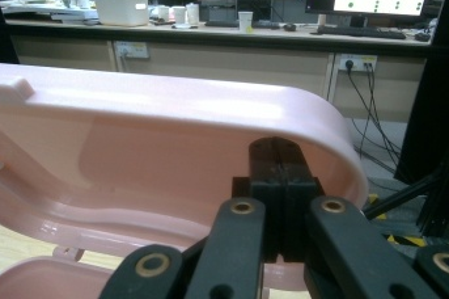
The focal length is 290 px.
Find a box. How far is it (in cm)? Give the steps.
Pixel: (122, 8)
Edge pixels: (97, 10), (147, 10)
Size in the image = 147 - 97 = 50 px
Real size ≈ 25.3 cm
Depth = focal length × real size / size in the image = 290 × 25.3 / 50 = 146.7 cm
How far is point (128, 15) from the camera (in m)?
1.480
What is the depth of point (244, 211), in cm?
7.0
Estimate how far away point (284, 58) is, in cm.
147.0
